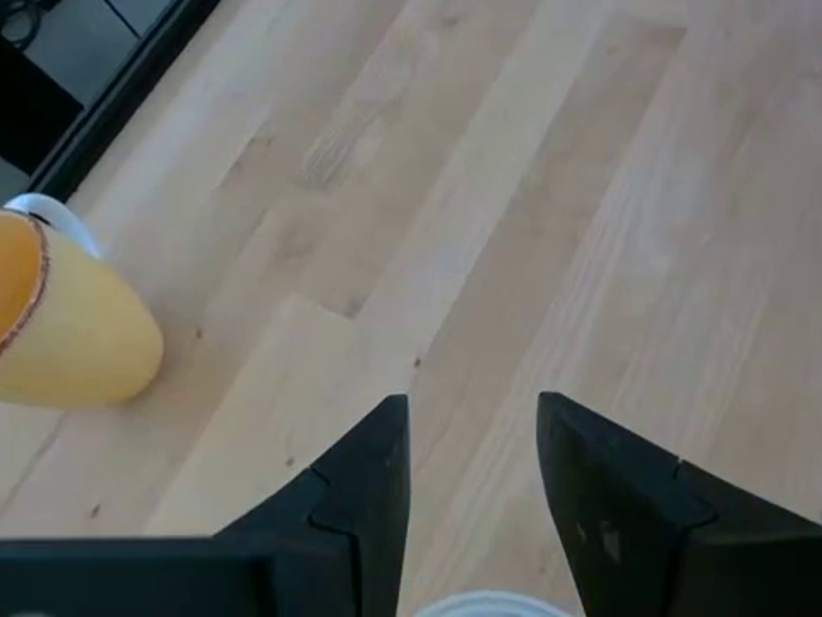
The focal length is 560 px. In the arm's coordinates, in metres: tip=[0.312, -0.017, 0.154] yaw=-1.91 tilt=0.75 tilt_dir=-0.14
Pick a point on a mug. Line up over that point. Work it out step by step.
Mug: pixel (19, 326)
Going straight down, the gripper lands at: (503, 485)
Error right in the image ≈ -0.195 m
Error up in the image ≈ 0.060 m
Image right, in the arm's axes = (cos(yaw), sin(yaw)) = (cos(-1.91), sin(-1.91)) = (-0.333, -0.943)
Image up, in the arm's axes = (-sin(yaw), cos(yaw)) = (0.943, -0.333)
Move = error right · image right + error up · image up = -0.195 · (-0.333, -0.943) + 0.060 · (0.943, -0.333) = (0.122, 0.164) m
New position = tip + move = (0.312, -0.017) + (0.122, 0.164) = (0.434, 0.147) m
Distance to move = √(0.122² + 0.164²) = 0.204 m
Lined up before moving (within 0.02 m)? 0.204 ≥ 0.02, so no
